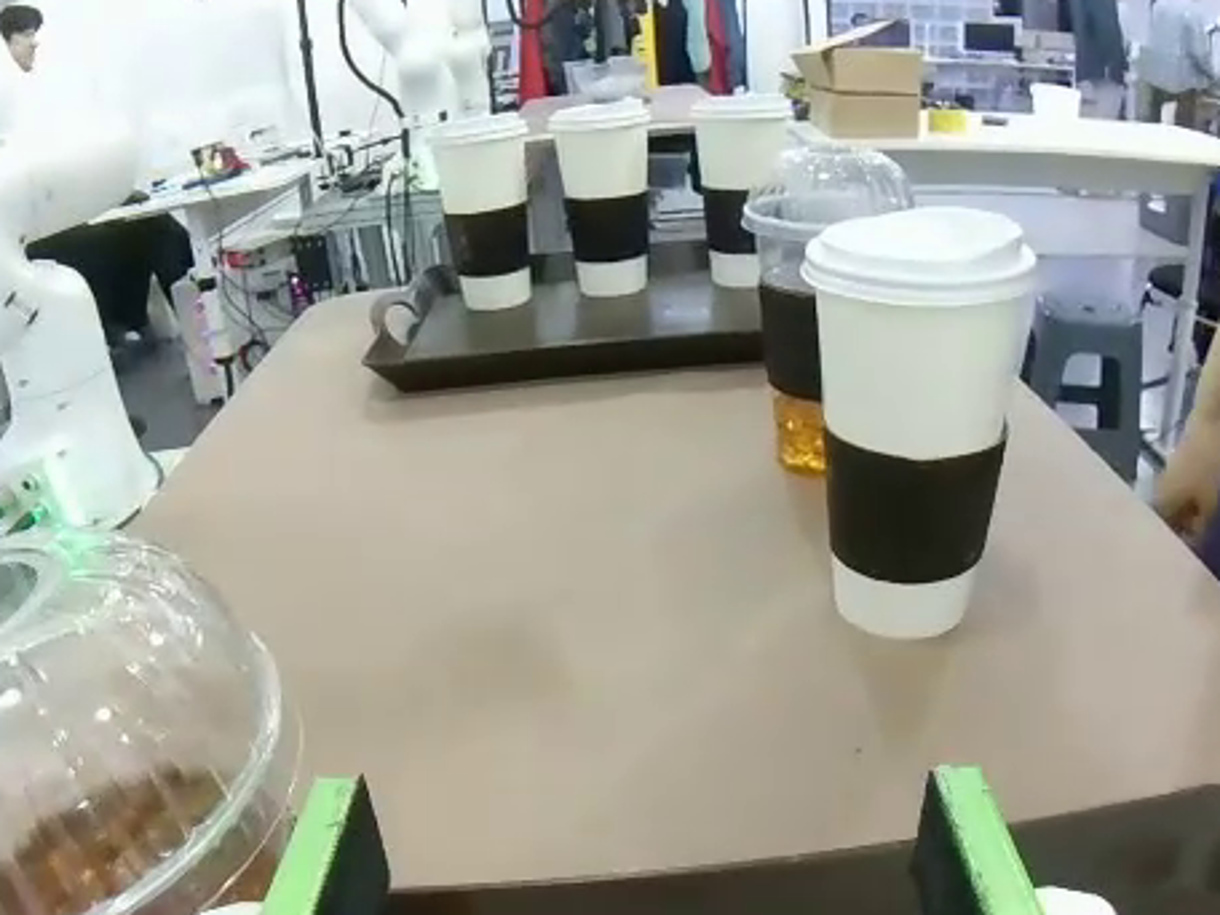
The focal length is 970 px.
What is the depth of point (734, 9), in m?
3.947
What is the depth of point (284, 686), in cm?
40.1
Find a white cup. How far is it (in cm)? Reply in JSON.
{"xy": [924, 292], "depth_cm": 31.8}
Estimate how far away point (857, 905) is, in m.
0.267
